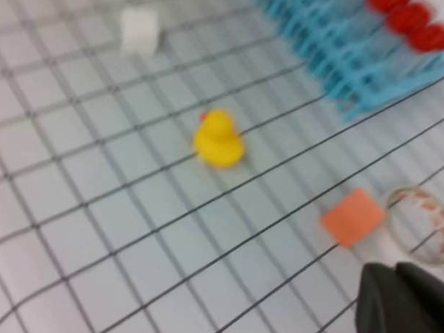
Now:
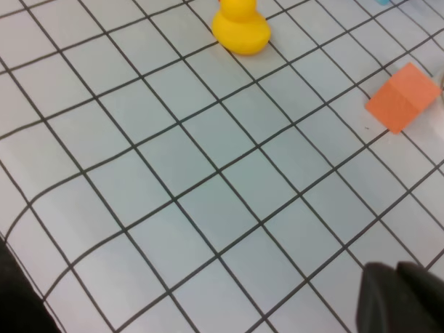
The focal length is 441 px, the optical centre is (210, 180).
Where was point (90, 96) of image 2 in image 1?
[78, 203]
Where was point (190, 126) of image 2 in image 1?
[165, 234]
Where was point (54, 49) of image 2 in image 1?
[50, 156]
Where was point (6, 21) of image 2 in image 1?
[10, 129]
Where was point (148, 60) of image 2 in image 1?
[133, 170]
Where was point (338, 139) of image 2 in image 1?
[293, 252]
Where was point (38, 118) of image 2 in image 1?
[30, 224]
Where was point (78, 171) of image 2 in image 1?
[59, 277]
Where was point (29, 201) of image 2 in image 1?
[14, 305]
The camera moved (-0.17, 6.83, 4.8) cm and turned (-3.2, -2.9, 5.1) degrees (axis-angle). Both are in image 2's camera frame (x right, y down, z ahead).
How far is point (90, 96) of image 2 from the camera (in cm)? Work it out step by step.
Match in image 1: (78, 203)
Lens distortion: small
With the camera's turn undone = (78, 203) rotated by (3.2, 2.9, -5.1) degrees = (104, 189)
Disparity in y = 189 - 96 = 93 px
Pixels from centre = 189 - 180 = 9 px
Depth = (focal length * move down - pixels from centre * move ahead) / disparity = (441 * 6.83 - 9 * 4.8) / 93 = (3012.03 - 43.2) / 93 = 2968.83 / 93 = 31.9 cm
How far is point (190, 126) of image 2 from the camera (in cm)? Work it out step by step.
Match in image 1: (165, 234)
Lens distortion: small
With the camera's turn undone = (165, 234) rotated by (3.2, 2.9, -5.1) degrees = (191, 212)
Disparity in y = 212 - 126 = 86 px
Pixels from centre = 212 - 180 = 32 px
Depth = (focal length * move down - pixels from centre * move ahead) / disparity = (441 * 6.83 - 32 * 4.8) / 86 = (3012.03 - 153.6) / 86 = 2858.43 / 86 = 33.2 cm
